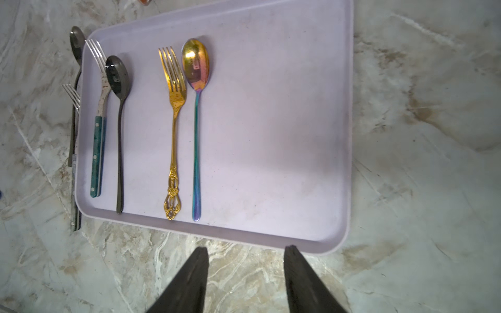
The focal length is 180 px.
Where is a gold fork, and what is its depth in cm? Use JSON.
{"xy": [174, 77], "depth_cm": 23.0}
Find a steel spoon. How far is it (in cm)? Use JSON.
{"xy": [195, 56], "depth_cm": 21.0}
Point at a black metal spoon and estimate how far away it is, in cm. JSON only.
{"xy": [119, 80], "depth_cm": 24.8}
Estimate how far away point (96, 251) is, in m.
0.273
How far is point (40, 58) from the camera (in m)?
0.328
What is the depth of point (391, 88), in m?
0.174
